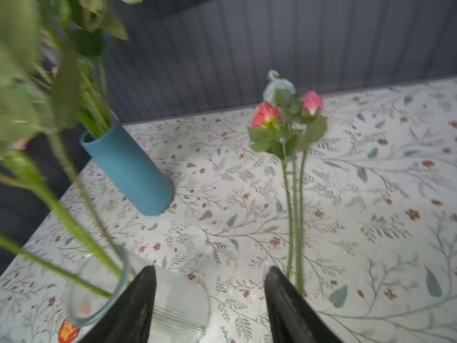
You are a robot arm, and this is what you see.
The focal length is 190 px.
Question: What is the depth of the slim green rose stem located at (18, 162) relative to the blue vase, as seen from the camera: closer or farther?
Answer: Closer

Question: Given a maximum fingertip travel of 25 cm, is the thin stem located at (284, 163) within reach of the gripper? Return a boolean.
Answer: False

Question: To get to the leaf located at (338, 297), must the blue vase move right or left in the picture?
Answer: Right

